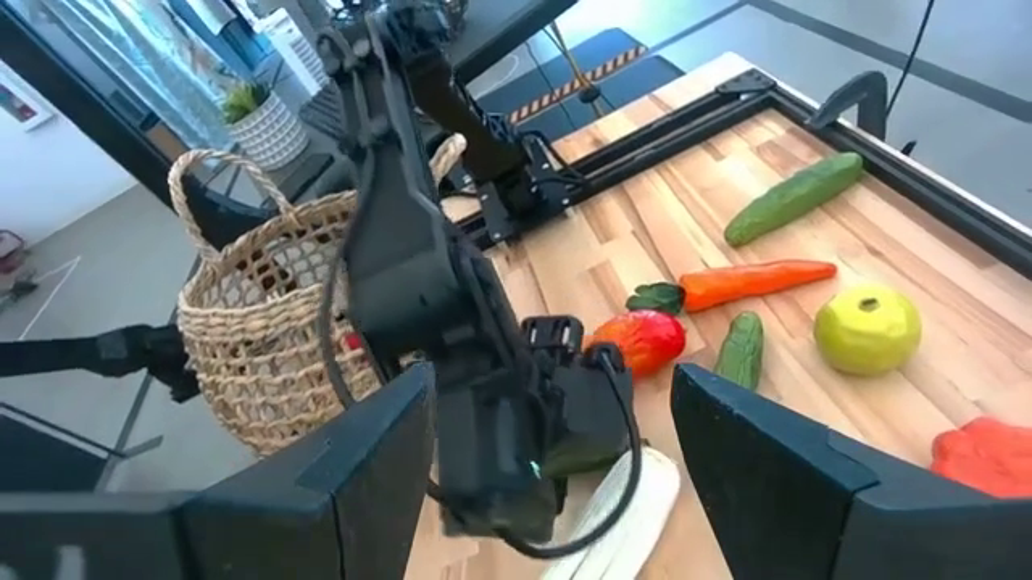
Prompt: What would a ruler say the dark green cucumber at (x=811, y=187) is, lengthwise? (in centimetres)
Response: 16.4 centimetres

Prompt: Find the true width of the dark green cucumber at (x=811, y=187). (in centimetres)
Response: 4.2 centimetres

Prompt: What's the camera's distance to the carrot at (x=715, y=287)? (in centimetres)
Response: 52.3 centimetres

Prompt: between the basket at (x=278, y=268) and the dark green cucumber at (x=811, y=187) which is further from camera
Response: The basket

Prompt: What is the direct line distance between the dark green cucumber at (x=811, y=187) and the basket at (x=278, y=268)? (in centimetres)
Response: 65.5 centimetres

